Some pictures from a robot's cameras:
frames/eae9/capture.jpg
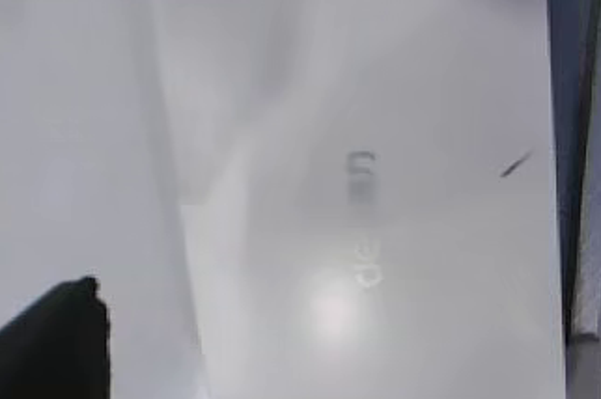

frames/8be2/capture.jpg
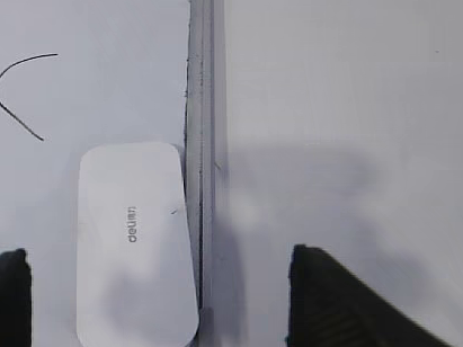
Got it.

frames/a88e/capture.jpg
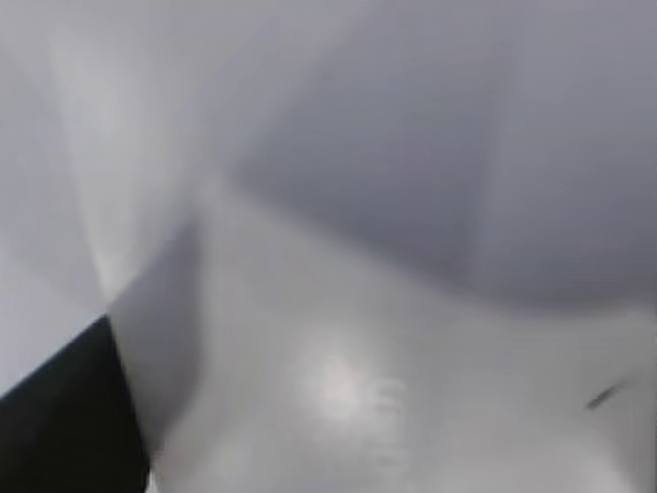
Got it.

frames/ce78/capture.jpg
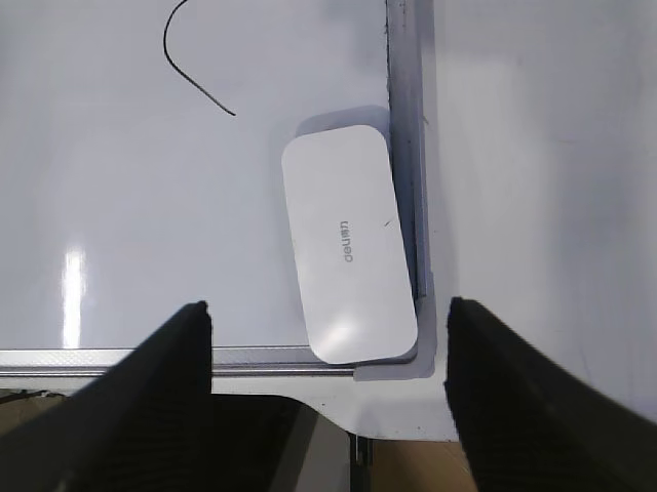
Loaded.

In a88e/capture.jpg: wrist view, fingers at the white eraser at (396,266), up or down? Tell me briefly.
The gripper should go up.
